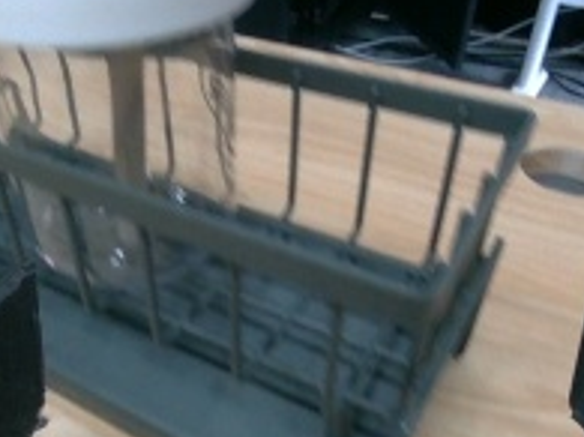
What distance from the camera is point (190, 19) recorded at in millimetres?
151

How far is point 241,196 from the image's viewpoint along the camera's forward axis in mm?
332

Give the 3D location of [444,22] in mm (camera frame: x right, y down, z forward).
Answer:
(376, -486, 1700)

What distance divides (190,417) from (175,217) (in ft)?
0.279

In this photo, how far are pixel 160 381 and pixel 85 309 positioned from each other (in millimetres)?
43

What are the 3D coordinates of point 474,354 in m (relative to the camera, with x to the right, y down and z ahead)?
(0.070, 0.053, 0.254)

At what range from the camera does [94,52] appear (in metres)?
0.151

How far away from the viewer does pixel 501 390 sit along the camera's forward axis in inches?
9.43

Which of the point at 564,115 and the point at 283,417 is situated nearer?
the point at 283,417

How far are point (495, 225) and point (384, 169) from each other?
0.068 meters

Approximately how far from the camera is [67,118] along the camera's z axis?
15.9 centimetres

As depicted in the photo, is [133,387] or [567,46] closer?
[133,387]

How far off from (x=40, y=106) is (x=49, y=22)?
25 millimetres

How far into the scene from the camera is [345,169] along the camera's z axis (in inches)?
14.13

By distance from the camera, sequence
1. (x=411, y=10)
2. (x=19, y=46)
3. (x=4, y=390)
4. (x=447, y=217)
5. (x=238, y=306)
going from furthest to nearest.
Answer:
(x=411, y=10)
(x=447, y=217)
(x=238, y=306)
(x=19, y=46)
(x=4, y=390)

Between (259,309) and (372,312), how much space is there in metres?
0.093

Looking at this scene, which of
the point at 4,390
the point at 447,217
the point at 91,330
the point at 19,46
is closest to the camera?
the point at 4,390

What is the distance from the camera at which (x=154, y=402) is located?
0.683 ft

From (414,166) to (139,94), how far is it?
0.761 feet

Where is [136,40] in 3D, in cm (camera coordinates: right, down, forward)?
(-3.5, -4.0, 14.6)

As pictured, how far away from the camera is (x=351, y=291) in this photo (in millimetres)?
133

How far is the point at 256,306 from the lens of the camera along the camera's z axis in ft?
0.684

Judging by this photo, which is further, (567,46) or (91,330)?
(567,46)
